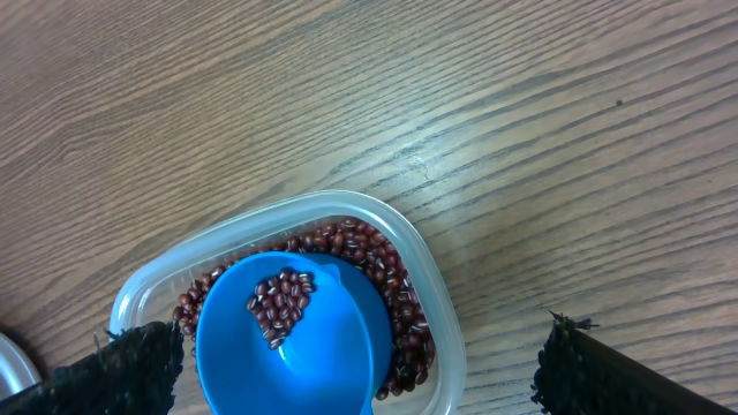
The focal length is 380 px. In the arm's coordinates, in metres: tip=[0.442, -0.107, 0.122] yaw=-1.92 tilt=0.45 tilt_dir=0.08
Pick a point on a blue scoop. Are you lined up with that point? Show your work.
Blue scoop: pixel (318, 376)
Going straight down, the gripper lands at: (401, 275)
Error right in the picture ≈ -0.044 m
Error up in the picture ≈ -0.058 m
Picture right, in the arm's axes = (cos(yaw), sin(yaw)) = (cos(-1.92), sin(-1.92)) = (-0.342, -0.940)
Picture up, in the arm's axes = (-sin(yaw), cos(yaw)) = (0.940, -0.342)
Move = error right × picture right + error up × picture up = -0.044 × (-0.342, -0.940) + (-0.058) × (0.940, -0.342) = (-0.039, 0.061) m
Goal = tip + move = (0.442, -0.107) + (-0.039, 0.061) = (0.403, -0.046) m
Distance to move = √((-0.039)² + 0.061²) = 0.072 m
Lined up (within 0.02 m)? 0.072 ≥ 0.02, so no
